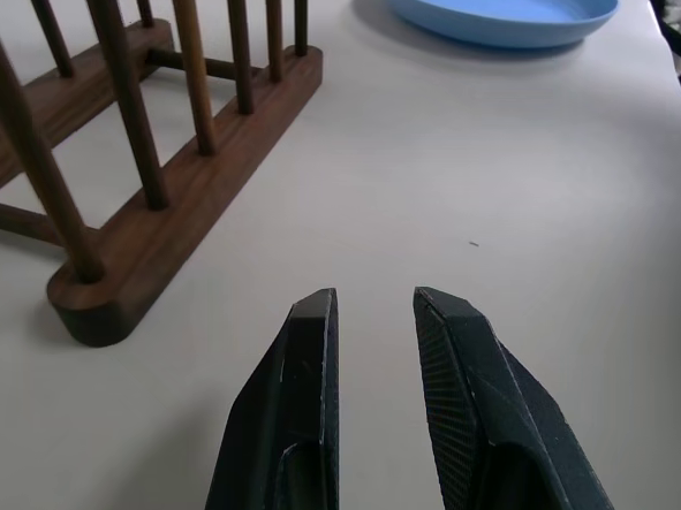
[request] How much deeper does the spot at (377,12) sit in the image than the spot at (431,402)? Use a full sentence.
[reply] The distance from the camera to the spot at (377,12) exceeds that to the spot at (431,402) by 28.9 cm.
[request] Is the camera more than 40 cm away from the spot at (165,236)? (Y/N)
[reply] N
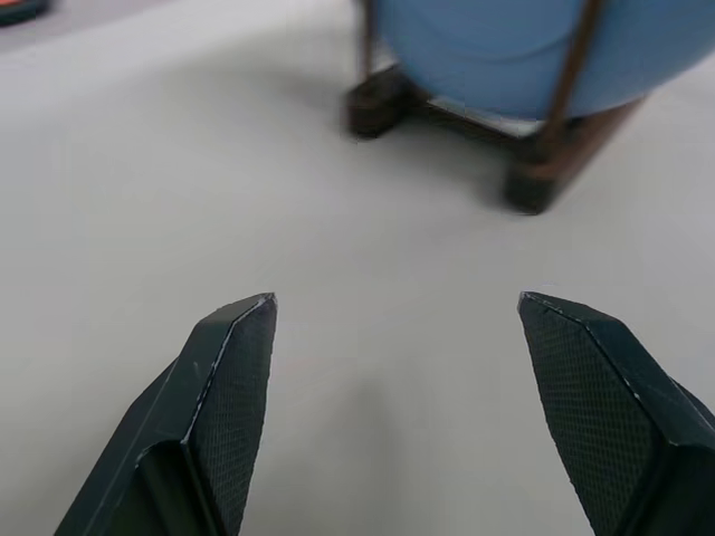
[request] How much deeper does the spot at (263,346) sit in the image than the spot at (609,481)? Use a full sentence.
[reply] The distance from the camera to the spot at (263,346) exceeds that to the spot at (609,481) by 2.4 cm.
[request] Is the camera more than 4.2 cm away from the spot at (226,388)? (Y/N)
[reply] Y
